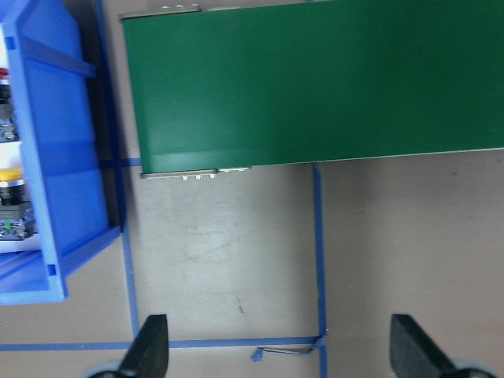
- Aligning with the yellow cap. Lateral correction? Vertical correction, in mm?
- Go 279 mm left and 49 mm up.
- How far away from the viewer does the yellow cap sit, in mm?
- Somewhere near 392 mm.
